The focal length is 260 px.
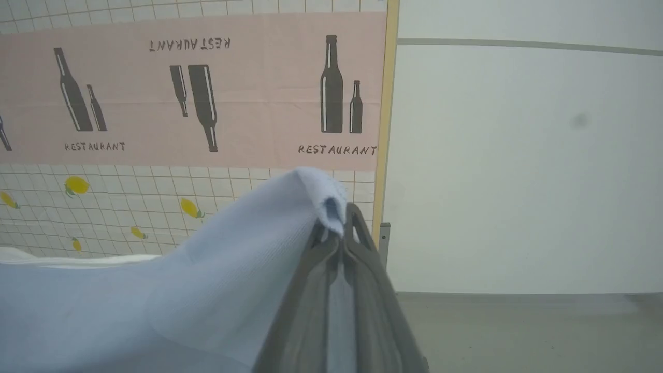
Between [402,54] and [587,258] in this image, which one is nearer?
[402,54]

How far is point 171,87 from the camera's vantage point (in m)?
0.536

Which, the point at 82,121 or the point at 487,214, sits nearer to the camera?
the point at 82,121

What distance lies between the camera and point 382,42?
1.572ft

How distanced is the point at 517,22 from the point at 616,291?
3.329ft

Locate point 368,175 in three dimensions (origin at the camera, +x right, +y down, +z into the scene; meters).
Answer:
(0.081, -0.022, 0.582)

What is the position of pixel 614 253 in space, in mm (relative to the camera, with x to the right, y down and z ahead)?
(941, 228, 810)

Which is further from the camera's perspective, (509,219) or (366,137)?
(509,219)

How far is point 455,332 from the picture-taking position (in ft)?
2.805

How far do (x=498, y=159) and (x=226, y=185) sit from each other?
2.438 feet

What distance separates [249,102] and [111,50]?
30.9cm

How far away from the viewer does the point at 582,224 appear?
78.0 centimetres

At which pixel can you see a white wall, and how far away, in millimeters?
[517,155], 716 millimeters

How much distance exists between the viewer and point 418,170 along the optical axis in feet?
2.478

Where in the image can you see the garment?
(182,289)

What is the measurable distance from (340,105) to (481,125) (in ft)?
1.387

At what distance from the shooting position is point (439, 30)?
0.614 meters

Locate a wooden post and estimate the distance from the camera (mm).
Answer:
(386,130), 543 mm

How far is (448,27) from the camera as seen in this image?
0.610m

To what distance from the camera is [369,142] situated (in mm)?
555
